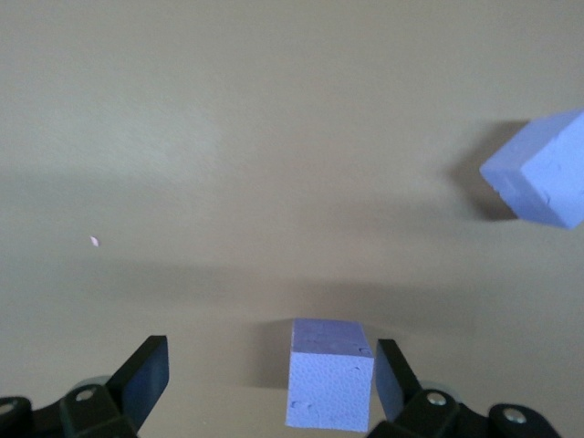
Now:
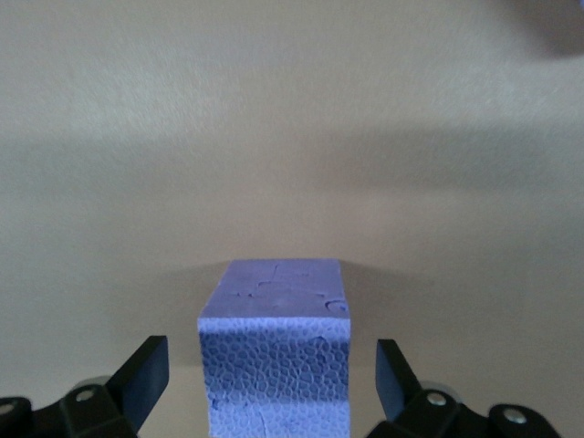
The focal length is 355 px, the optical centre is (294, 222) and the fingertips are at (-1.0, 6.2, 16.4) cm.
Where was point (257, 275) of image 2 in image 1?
[314, 329]
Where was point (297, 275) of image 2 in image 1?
[338, 330]
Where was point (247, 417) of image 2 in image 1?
[310, 413]
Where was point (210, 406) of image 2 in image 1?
[289, 405]
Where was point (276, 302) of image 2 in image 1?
[331, 346]
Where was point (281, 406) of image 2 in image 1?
[330, 407]
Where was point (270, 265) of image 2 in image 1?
[319, 323]
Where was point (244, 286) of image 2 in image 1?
[309, 335]
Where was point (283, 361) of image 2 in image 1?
[335, 380]
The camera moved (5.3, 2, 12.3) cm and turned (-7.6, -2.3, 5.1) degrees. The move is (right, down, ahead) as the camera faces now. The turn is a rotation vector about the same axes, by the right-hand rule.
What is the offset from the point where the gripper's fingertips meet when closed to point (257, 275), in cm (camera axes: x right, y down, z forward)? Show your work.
In image 1: (314, 329)
Lens distortion: small
Without the rotation = (314, 329) rotated by (7.6, 2.3, -5.1) degrees = (335, 277)
Disparity in x = 335 - 257 = 78 px
Pixels from centre = 335 - 294 = 41 px
Depth = (focal length * move right - pixels from centre * move ahead) / disparity = (355 * 5.3 - 41 * 12.3) / 78 = (1881.5 - 504.3) / 78 = 1377.2 / 78 = 17.7 cm
Right of the camera = (x - centre x) * depth / focal length = (257 - 294) * 17.7 / 355 = -1.8 cm
Down from the camera = (y - centre y) * depth / focal length = (275 - 222) * 17.7 / 355 = 2.6 cm
From the fingertips = (right, down, depth) - fingertips = (-1.8, 2.6, 17.7) - (-1.0, 6.2, 16.4) = (-0.8, -3.6, 1.3) cm
Between the fingers? no
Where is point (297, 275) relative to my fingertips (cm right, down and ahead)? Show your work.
In image 1: (338, 330)
Lens distortion: small
Without the rotation = (338, 330) rotated by (7.6, 2.3, -5.1) degrees = (358, 276)
Disparity in x = 358 - 297 = 61 px
Pixels from centre = 358 - 294 = 64 px
Depth = (focal length * move right - pixels from centre * move ahead) / disparity = (355 * 5.3 - 64 * 12.3) / 61 = (1881.5 - 787.2) / 61 = 1094.3 / 61 = 17.9 cm
Right of the camera = (x - centre x) * depth / focal length = (297 - 294) * 17.9 / 355 = 0.2 cm
Down from the camera = (y - centre y) * depth / focal length = (275 - 222) * 17.9 / 355 = 2.7 cm
From the fingertips = (right, down, depth) - fingertips = (0.2, 2.7, 17.9) - (-1.0, 6.2, 16.4) = (1.2, -3.5, 1.5) cm
Between the fingers? no
